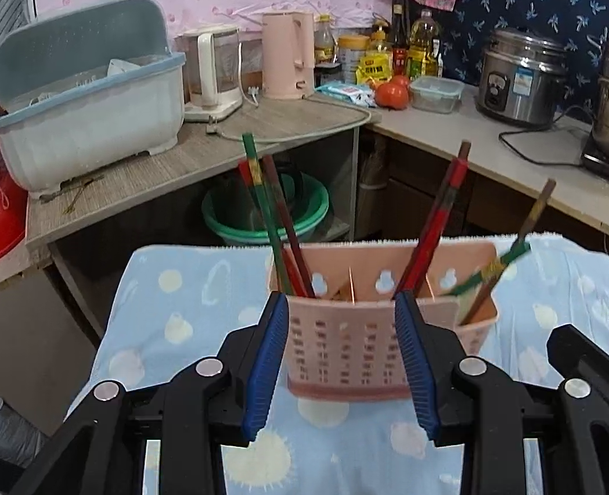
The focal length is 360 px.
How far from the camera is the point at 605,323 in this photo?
1.107 feet

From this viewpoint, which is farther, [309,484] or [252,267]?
[252,267]

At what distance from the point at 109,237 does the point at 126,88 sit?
466 mm

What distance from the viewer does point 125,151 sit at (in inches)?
24.27

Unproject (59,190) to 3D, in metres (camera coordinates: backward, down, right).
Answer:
(-0.566, -0.092, -0.476)

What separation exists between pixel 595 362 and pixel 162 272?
0.483m

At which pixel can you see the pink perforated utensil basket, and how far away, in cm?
[349,349], 28.0 cm

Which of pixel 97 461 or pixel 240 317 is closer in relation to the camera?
pixel 97 461

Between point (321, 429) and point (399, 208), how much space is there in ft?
2.788

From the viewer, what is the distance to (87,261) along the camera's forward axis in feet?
2.078

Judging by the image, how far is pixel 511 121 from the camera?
32.23 inches

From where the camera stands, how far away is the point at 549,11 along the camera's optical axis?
0.741 metres

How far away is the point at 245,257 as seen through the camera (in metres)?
0.486

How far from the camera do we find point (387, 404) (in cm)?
32.4

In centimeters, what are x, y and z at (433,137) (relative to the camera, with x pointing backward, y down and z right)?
(-76.2, -25.2, 29.7)

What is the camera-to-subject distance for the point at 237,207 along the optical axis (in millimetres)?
910

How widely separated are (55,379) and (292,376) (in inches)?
26.80

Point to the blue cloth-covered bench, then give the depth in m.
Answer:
[201,311], 0.424 m

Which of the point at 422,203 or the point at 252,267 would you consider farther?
the point at 422,203
